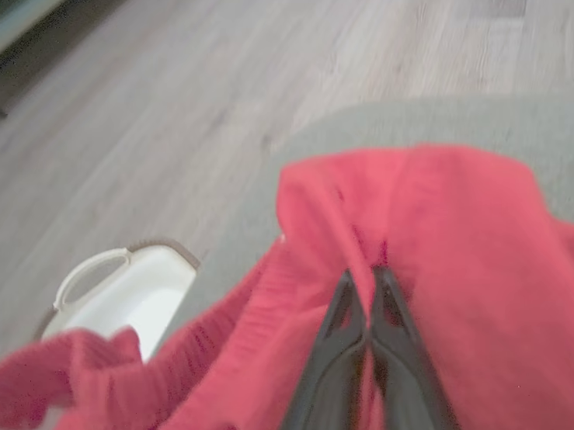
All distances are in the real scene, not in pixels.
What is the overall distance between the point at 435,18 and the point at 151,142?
2.706 ft

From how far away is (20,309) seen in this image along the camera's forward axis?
872 millimetres

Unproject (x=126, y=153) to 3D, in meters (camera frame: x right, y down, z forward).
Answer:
(-0.404, -0.156, 1.094)

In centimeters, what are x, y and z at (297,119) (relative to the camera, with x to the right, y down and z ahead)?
(2.8, -22.6, 93.9)

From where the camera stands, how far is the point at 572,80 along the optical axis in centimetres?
71.9

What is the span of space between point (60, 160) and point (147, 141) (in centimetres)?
27.0

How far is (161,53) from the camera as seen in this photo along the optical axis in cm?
139.2

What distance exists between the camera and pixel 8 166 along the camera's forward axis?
125.9 centimetres

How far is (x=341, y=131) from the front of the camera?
27.2 cm

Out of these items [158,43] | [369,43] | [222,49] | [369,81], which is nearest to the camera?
[369,81]

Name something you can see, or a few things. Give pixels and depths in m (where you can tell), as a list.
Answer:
- red garment (489, 303)
- white basket (117, 295): 0.593 m

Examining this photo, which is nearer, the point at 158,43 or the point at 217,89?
the point at 217,89

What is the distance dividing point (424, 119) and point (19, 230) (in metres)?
1.089

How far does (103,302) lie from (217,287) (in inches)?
17.48

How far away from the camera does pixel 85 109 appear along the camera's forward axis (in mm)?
1316

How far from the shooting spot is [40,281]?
903 mm

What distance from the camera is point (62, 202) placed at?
3.460 feet

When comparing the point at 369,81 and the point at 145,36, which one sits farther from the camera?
the point at 145,36
